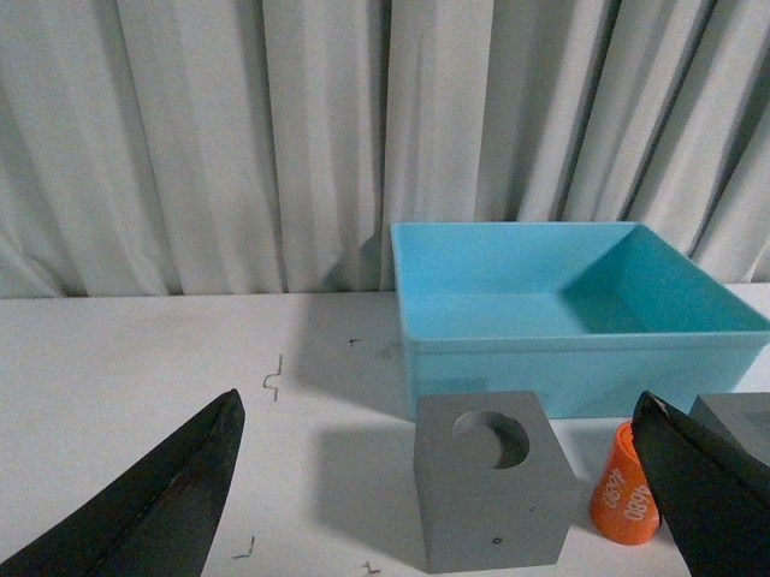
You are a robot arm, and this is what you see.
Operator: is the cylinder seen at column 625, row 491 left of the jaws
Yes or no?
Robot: no
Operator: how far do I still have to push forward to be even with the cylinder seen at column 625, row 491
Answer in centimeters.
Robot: 13.1cm
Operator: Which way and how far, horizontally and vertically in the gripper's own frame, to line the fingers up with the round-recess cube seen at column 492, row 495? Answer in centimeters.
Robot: right 5.4cm / down 17.2cm
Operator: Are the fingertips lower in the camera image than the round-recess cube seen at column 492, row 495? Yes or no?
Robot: no
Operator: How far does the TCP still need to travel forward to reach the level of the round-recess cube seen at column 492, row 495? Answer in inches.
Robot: 4.2in
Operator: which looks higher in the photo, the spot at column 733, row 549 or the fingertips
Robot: the fingertips
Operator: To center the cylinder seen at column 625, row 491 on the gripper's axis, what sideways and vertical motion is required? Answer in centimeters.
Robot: right 15.0cm / down 20.0cm
